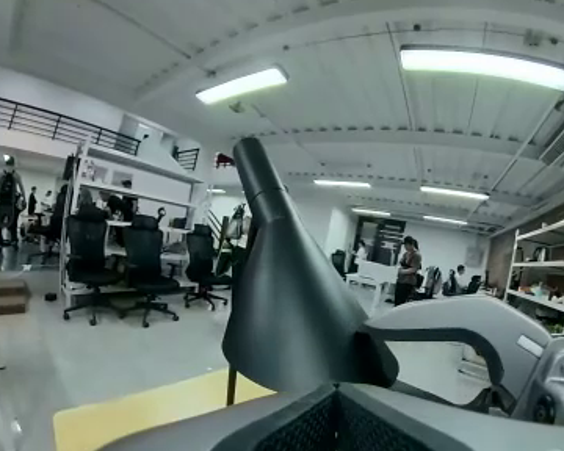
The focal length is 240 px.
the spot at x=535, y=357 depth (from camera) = 6.1 cm
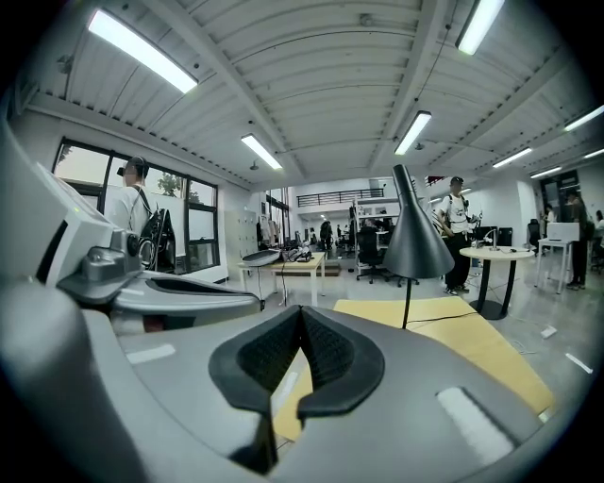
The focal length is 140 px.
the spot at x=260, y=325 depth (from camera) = 7.3 cm
